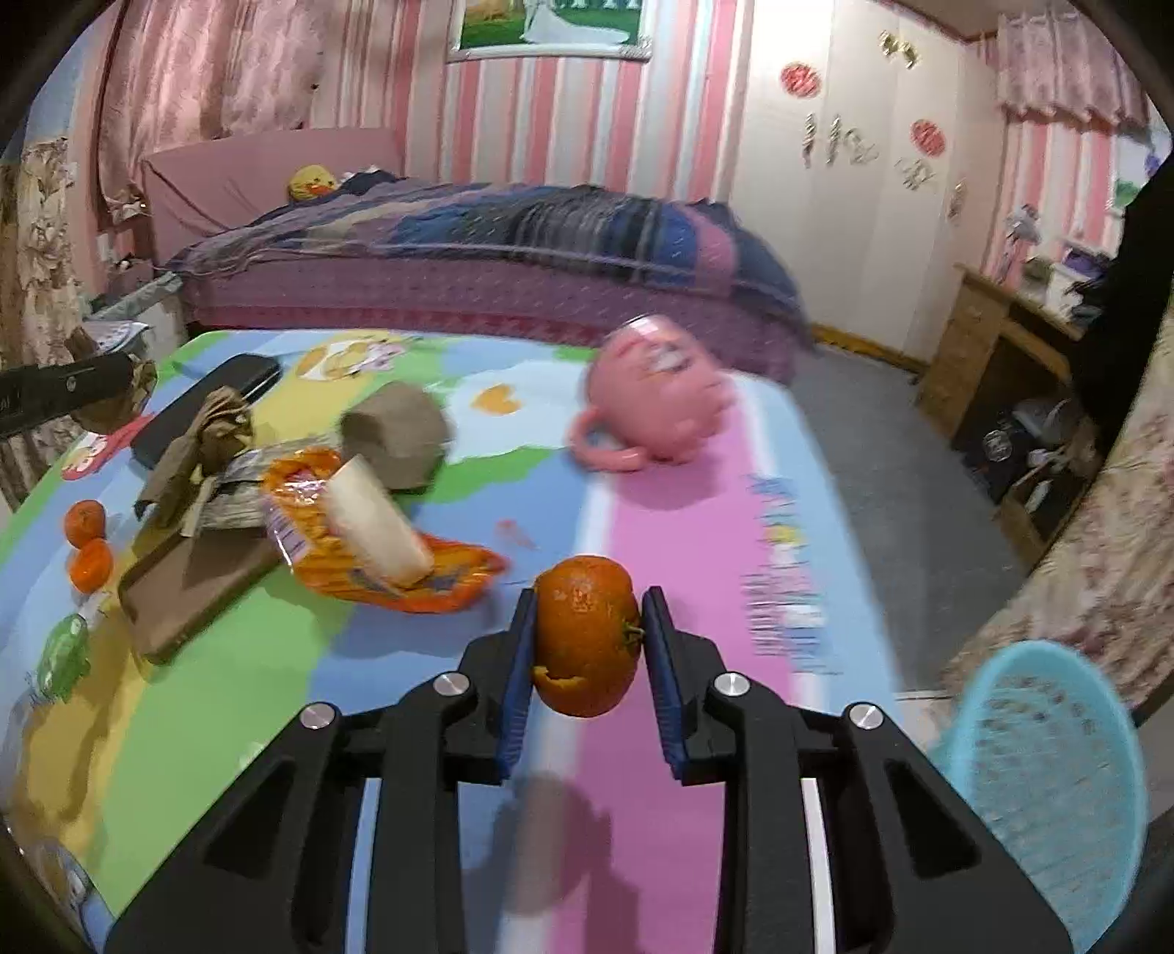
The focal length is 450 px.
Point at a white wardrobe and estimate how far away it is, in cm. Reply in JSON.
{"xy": [870, 220], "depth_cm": 171.5}
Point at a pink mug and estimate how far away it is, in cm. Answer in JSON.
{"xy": [658, 392], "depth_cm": 25.0}
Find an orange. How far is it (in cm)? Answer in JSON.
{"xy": [588, 634], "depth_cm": 10.2}
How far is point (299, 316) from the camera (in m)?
1.079
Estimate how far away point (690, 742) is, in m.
0.066
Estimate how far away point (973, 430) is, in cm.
135.9
